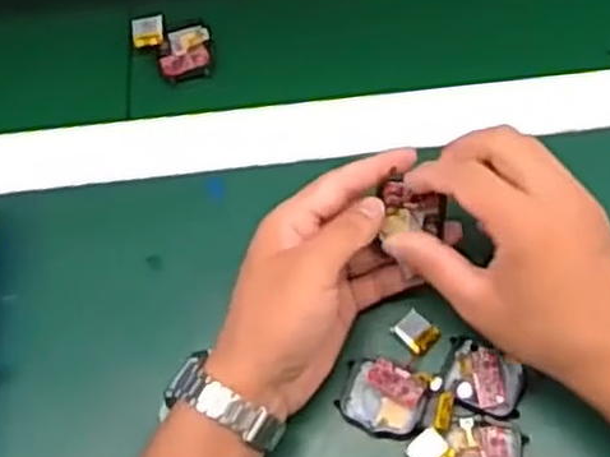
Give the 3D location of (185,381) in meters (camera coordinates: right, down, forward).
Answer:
(-0.057, 0.073, 0.444)

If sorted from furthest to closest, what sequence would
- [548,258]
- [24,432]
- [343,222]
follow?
[24,432], [343,222], [548,258]

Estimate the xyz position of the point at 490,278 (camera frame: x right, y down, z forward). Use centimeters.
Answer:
(8.6, 2.3, 40.9)

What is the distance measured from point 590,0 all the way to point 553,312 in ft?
0.93

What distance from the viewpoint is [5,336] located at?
52.2 centimetres

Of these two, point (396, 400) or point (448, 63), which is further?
point (448, 63)

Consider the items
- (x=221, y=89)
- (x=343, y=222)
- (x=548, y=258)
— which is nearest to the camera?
(x=548, y=258)

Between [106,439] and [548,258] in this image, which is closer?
[548,258]

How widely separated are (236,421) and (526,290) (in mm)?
148

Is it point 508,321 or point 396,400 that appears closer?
point 508,321

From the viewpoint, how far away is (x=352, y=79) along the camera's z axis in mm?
603

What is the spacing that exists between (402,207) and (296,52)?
0.17 m

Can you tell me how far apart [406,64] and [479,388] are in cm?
24.0

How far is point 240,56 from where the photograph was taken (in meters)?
0.59

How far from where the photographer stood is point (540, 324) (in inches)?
15.72

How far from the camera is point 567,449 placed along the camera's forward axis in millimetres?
458

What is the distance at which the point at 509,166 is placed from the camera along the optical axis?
0.41m

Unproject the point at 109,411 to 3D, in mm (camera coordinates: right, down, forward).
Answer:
(-109, 102, 521)

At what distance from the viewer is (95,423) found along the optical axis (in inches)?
20.44

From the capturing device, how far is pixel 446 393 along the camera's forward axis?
1.542ft

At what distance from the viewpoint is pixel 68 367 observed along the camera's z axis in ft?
1.72

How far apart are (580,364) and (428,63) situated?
0.27 metres

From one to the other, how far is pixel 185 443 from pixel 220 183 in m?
0.17
